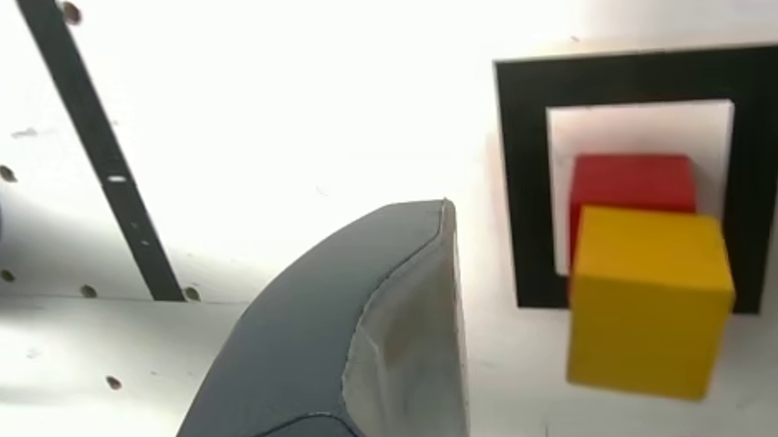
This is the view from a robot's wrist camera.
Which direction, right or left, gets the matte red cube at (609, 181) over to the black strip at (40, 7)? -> left
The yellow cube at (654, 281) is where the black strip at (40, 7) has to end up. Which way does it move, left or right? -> right
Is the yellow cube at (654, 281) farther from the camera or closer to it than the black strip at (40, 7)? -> closer
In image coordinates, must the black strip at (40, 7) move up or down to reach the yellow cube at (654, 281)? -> down
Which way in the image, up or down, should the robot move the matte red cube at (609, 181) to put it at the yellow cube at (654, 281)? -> down
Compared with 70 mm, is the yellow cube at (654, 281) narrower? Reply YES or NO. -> YES
